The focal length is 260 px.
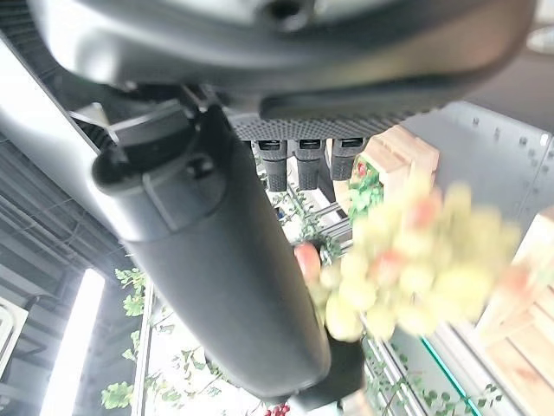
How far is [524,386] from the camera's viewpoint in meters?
0.49

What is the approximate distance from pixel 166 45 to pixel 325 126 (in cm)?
5.7

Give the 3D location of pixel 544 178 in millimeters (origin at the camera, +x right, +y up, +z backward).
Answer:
(410, 54, -386)

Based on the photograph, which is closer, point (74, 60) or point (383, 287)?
point (74, 60)

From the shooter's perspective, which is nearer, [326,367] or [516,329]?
[326,367]

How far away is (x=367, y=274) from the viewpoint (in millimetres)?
171

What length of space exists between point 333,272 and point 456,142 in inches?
19.49

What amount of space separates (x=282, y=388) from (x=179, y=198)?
7.0cm

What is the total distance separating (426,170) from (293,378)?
606mm

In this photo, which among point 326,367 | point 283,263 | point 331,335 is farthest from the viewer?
point 331,335

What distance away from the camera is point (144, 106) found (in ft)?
0.16

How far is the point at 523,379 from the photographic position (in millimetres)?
495

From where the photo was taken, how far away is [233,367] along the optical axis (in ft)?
0.23

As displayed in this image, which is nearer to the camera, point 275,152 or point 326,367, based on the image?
point 326,367

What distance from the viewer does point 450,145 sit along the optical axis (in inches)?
21.21

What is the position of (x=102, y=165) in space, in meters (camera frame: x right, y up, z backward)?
(-0.032, 0.009, -0.050)

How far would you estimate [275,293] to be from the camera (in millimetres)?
64

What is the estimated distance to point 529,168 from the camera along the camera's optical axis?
40.3 cm

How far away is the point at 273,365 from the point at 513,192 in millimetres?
565

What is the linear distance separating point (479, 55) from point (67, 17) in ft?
0.22

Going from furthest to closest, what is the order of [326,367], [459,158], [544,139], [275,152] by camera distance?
[459,158]
[544,139]
[275,152]
[326,367]

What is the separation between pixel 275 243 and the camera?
0.06 m

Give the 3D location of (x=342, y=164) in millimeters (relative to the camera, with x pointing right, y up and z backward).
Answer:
(38, 28, -145)
